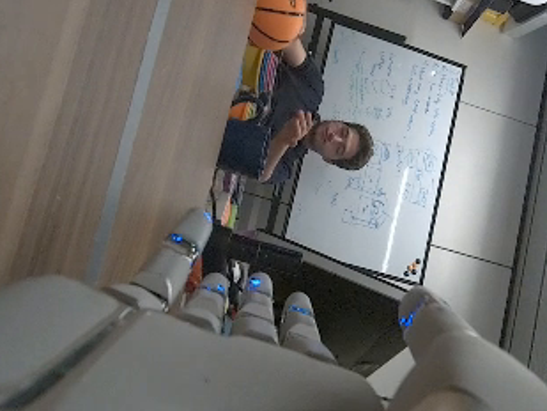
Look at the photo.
How far is the whiteboard @ 388,146 from where the picture was taken, in meters? -> 2.1 m
